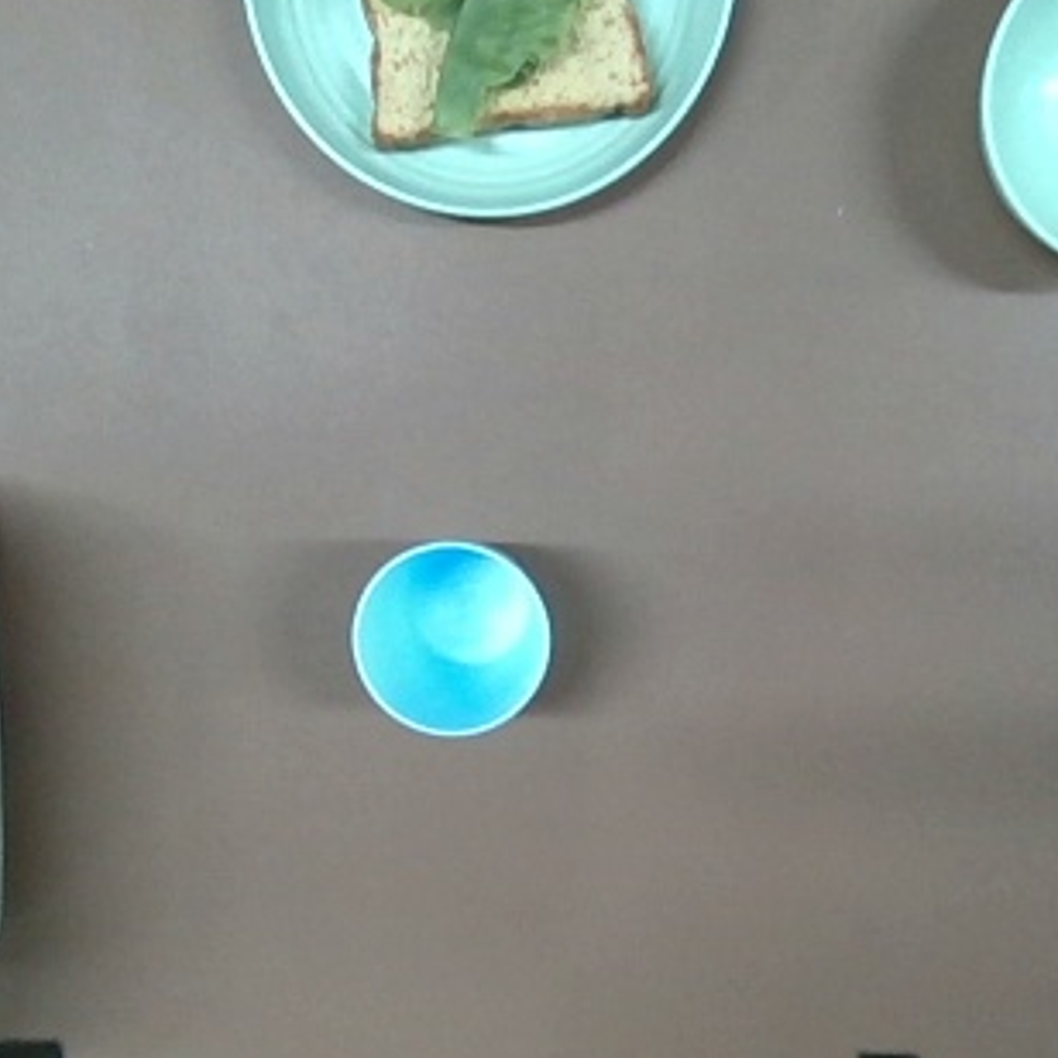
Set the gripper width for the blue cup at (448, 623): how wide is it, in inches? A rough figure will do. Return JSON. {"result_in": 3}
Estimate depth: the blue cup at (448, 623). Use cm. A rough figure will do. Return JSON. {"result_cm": 59}
